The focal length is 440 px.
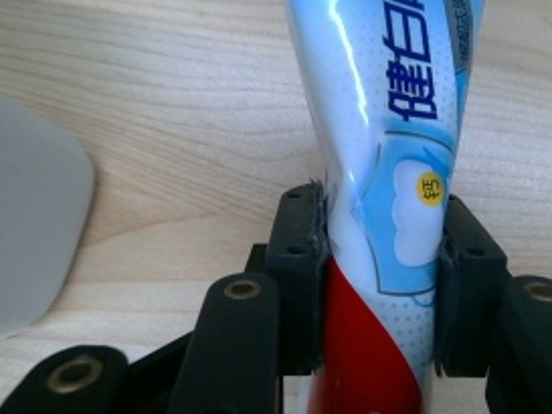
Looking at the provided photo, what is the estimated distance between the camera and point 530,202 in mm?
139

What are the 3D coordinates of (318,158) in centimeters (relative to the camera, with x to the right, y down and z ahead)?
(1.5, -1.7, 15.3)

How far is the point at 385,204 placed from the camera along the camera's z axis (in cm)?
7.6

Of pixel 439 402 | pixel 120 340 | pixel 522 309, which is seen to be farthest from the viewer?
pixel 120 340

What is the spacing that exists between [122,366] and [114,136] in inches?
4.69

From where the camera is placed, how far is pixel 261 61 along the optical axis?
162 millimetres

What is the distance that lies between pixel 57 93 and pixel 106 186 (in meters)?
0.041

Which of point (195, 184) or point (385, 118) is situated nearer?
point (385, 118)

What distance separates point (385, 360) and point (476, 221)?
3.3 cm

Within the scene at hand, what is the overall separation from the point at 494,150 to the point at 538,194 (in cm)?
2.1

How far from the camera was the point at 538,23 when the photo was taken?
5.83 inches

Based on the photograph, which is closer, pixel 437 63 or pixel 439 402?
pixel 437 63

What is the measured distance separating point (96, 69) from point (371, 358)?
0.485 feet

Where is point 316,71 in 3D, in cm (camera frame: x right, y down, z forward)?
(0.7, -2.4, 7.7)

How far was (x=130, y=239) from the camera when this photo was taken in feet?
0.522

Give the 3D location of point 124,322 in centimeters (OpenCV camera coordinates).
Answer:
(-5.0, 3.9, 15.5)

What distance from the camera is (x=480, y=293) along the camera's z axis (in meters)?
0.073

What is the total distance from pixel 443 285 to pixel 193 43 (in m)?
0.132

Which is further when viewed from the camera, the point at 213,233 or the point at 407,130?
the point at 213,233

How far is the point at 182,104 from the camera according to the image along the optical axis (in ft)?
0.538

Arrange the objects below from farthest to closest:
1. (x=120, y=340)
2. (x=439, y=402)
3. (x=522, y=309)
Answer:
(x=120, y=340)
(x=439, y=402)
(x=522, y=309)

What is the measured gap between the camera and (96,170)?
0.165m

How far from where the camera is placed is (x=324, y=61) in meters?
0.076
